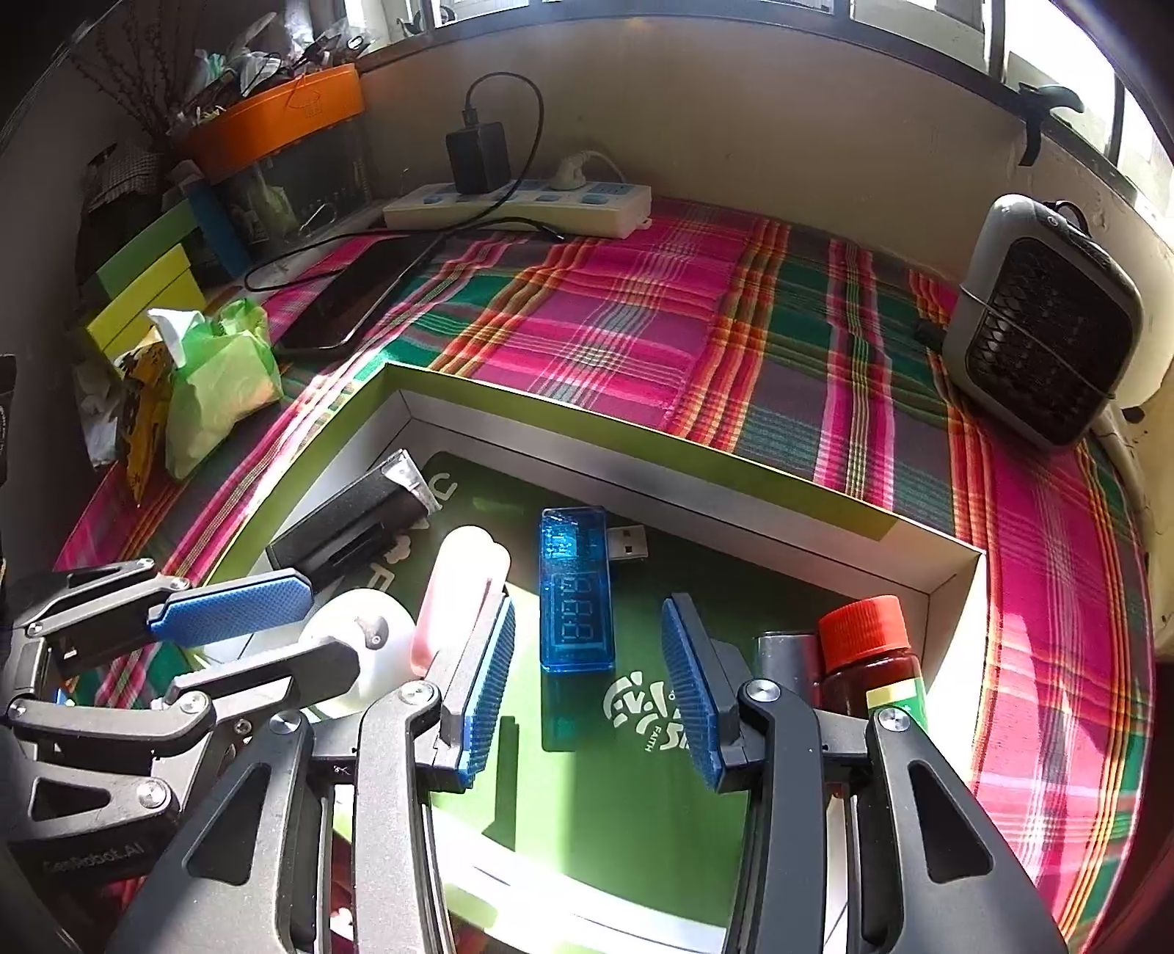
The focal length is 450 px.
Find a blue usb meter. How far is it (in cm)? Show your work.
Location: (577, 641)
Edges: (539, 592), (609, 588)
Span in pixels = sqrt((609 - 539)^2 + (592 - 588)^2) = 70 px
True span ≈ 2.1 cm
Depth = focal length * true span / span in pixels = 450 * 2.1 / 70 = 13.5 cm
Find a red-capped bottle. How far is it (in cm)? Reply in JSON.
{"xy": [874, 671], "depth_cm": 9.6}
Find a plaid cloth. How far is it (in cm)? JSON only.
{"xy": [764, 339], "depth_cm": 22.4}
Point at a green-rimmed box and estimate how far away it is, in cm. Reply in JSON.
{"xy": [588, 836], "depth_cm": 10.3}
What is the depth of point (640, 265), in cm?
27.5
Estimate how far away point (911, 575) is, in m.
0.13
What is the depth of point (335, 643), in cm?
10.4
